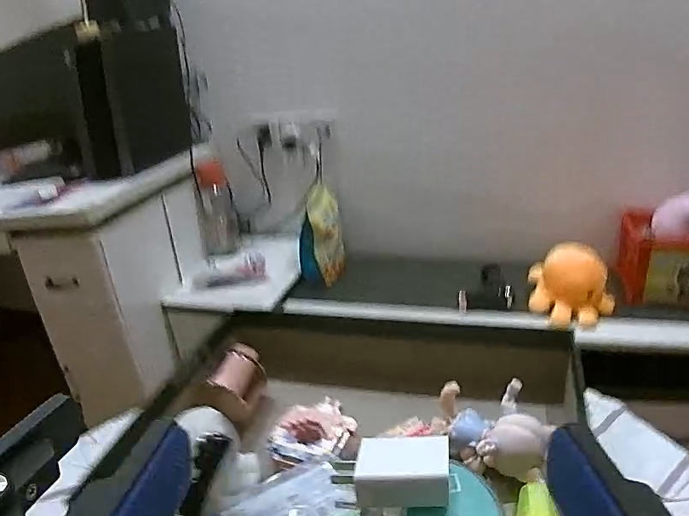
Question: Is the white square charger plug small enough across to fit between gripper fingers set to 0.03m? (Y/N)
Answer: N

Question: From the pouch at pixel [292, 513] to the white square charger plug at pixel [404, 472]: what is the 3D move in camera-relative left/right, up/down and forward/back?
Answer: right by 0.060m, then up by 0.028m, then back by 0.010m

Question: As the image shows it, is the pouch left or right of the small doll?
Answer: left

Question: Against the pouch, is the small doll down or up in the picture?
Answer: up

